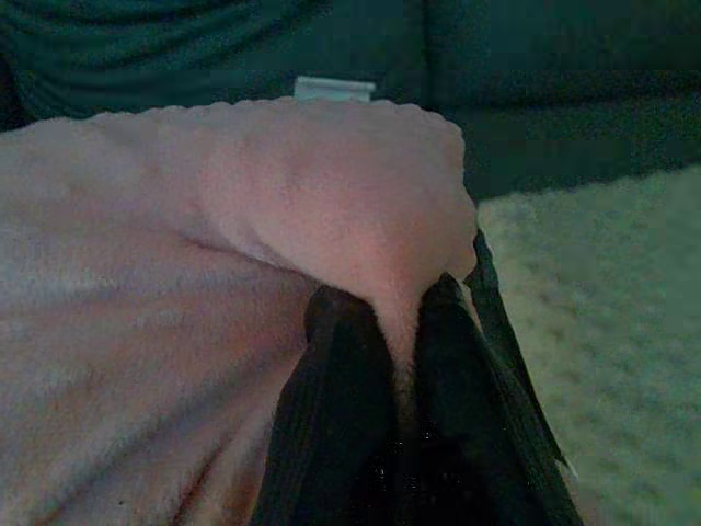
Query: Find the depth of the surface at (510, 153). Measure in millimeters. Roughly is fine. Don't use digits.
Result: Four hundred twenty-eight millimetres.
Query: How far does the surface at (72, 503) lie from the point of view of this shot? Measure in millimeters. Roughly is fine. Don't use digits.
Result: Sixty-seven millimetres.
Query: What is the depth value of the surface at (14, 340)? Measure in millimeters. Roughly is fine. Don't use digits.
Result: Eighty-five millimetres.
